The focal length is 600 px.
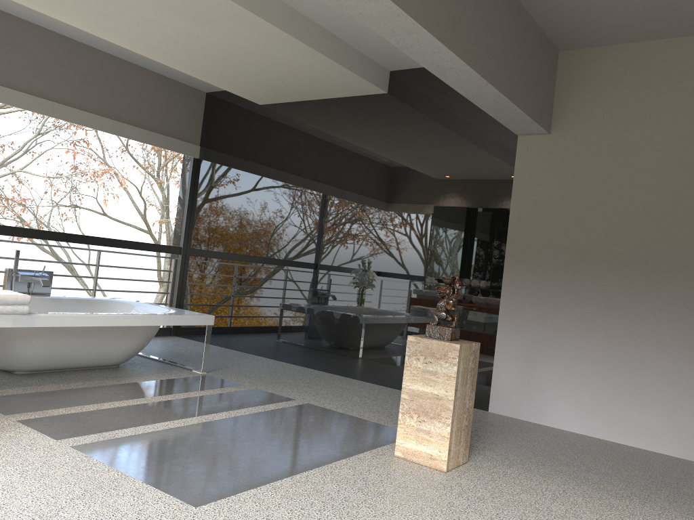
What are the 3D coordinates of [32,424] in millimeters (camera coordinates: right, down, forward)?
(-1711, 928, 3274)

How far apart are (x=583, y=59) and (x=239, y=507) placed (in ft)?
13.7

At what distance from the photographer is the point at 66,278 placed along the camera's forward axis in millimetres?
7522

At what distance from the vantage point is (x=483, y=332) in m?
5.06

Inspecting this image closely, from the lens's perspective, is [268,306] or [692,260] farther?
[268,306]

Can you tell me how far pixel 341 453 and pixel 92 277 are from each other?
7.10 metres

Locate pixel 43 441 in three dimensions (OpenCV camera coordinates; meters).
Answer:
(-1.53, 0.94, 3.02)

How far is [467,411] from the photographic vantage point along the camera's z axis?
342 cm

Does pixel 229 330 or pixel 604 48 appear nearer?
pixel 604 48

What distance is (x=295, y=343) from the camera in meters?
6.21

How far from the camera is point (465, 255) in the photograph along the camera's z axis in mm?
5208

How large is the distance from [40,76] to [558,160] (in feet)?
15.7

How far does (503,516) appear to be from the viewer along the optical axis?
2.72 m

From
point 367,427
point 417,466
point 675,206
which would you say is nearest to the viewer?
point 417,466

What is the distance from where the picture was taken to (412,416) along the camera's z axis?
3389 millimetres

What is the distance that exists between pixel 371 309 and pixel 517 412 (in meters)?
1.62

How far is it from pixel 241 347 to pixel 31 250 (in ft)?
9.27

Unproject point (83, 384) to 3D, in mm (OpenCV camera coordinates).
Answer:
(-1895, 936, 4315)

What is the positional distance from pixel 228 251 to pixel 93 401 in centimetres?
317

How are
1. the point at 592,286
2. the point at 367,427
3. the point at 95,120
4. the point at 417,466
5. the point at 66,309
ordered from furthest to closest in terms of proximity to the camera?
the point at 95,120, the point at 66,309, the point at 592,286, the point at 367,427, the point at 417,466

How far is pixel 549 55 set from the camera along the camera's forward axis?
4.72 m

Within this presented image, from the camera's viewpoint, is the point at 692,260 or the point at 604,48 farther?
the point at 604,48

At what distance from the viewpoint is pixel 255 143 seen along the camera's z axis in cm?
679
